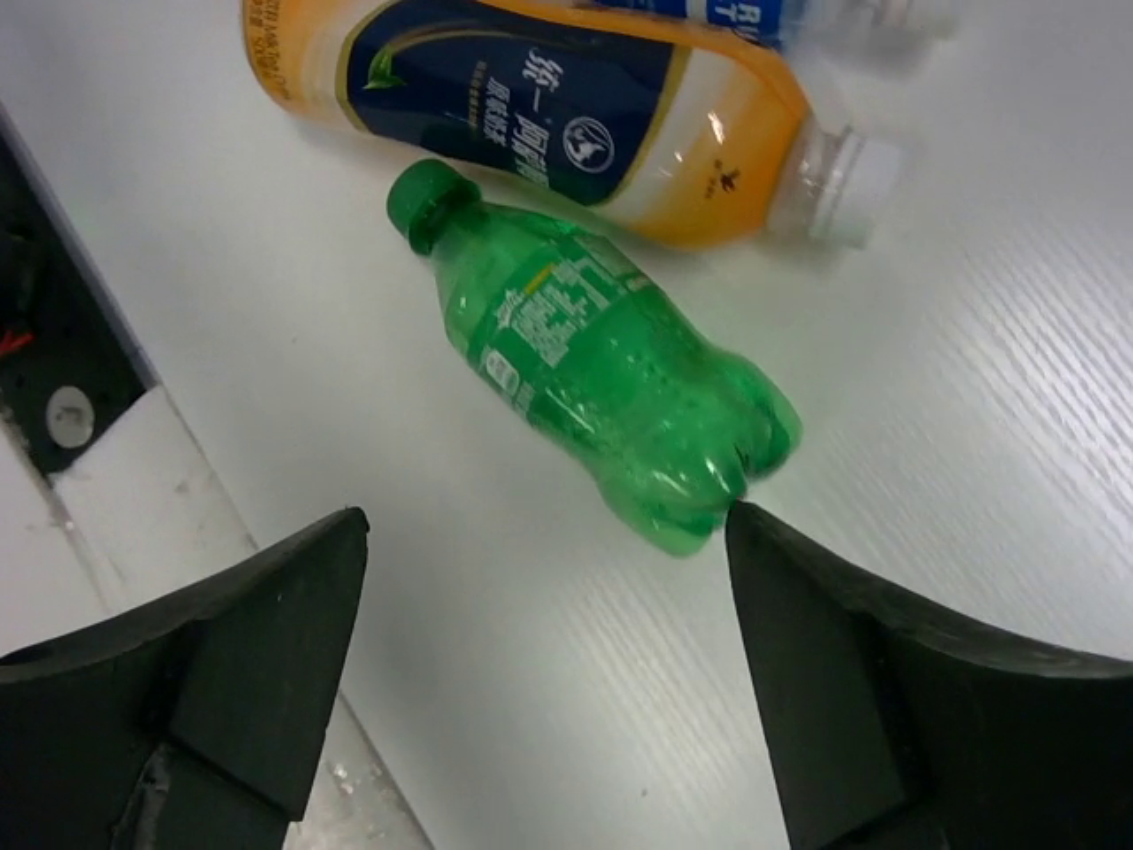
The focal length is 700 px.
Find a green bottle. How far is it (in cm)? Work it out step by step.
Position in the image: (560, 323)
Edges: (510, 402), (638, 269)
Apparent size = sqrt((638 - 510)^2 + (402 - 269)^2) = 185 px
Physical size ≈ 5.6 cm
Depth = focal length * physical size / apparent size = 700 * 5.6 / 185 = 21.2 cm
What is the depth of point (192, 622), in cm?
8.5
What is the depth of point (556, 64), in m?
0.20
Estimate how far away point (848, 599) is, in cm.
9.2
